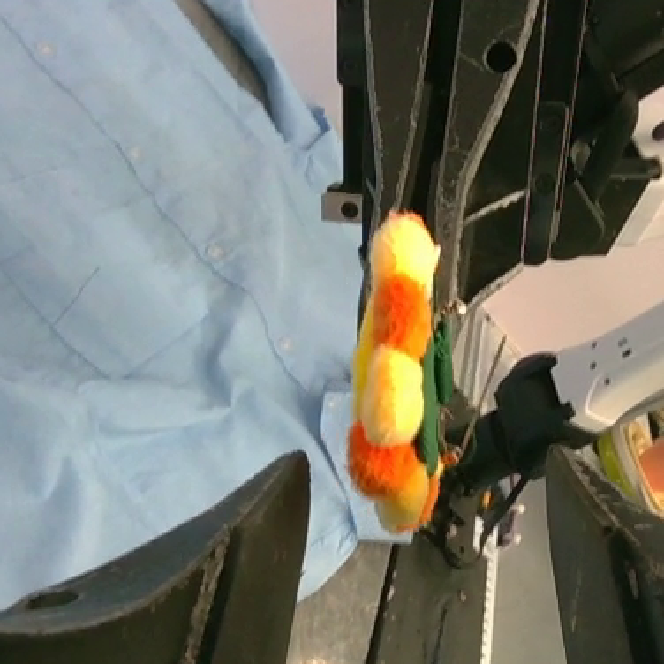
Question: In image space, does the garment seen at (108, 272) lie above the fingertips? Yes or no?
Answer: Yes

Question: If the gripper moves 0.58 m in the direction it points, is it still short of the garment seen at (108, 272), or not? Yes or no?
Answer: No

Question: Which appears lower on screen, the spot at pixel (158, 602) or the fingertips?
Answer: The spot at pixel (158, 602)

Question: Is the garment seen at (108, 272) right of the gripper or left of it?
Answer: Left

